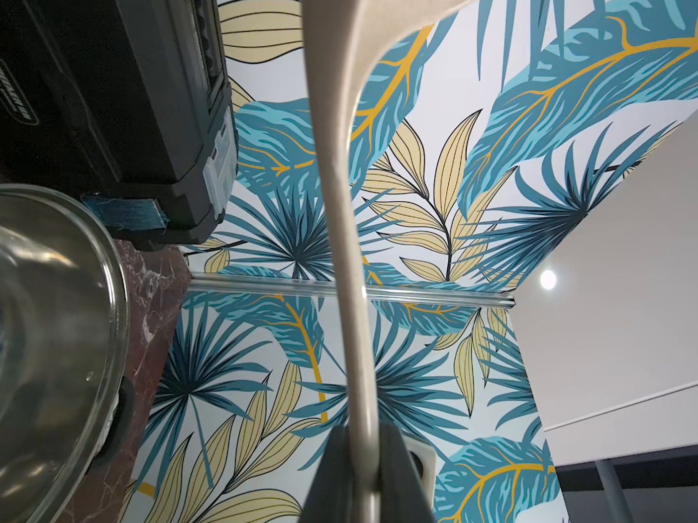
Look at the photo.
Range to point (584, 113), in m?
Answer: 0.555
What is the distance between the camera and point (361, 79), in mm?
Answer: 60
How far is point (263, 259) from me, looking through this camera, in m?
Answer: 0.897
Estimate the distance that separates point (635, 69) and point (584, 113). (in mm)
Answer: 83
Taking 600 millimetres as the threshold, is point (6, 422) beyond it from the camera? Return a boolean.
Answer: False
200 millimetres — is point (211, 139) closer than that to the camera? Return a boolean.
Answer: False
